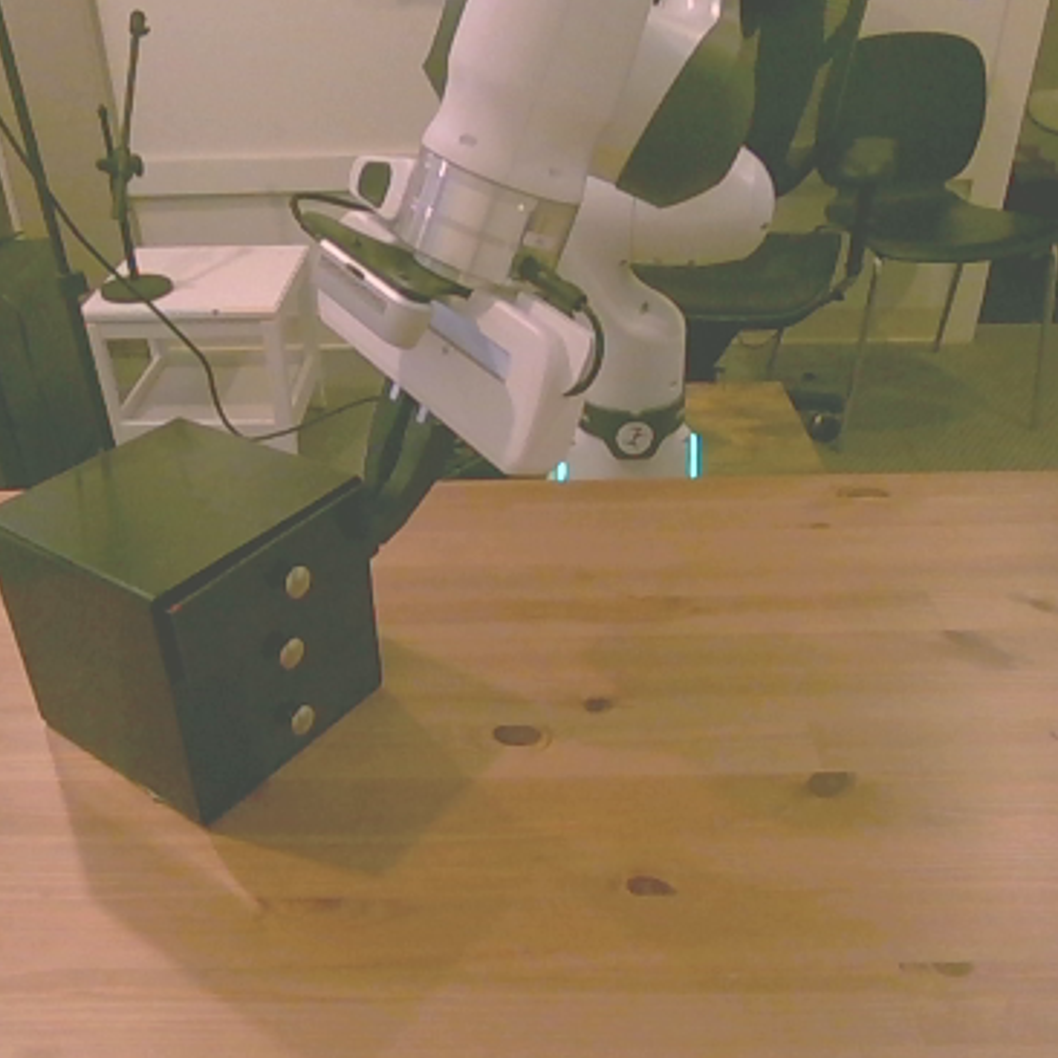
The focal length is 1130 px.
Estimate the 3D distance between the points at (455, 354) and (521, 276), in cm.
5.3
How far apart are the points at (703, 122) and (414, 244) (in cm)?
17.2
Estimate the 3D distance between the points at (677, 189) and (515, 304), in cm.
13.6
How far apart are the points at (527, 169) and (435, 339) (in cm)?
10.2
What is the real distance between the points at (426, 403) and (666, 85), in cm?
20.9
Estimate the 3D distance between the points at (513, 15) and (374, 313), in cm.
17.9
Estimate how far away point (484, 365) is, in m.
0.572
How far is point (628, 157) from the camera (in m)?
0.615
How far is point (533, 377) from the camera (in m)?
0.543
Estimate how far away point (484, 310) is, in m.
0.566
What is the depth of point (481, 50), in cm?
52.2
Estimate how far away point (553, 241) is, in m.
0.564
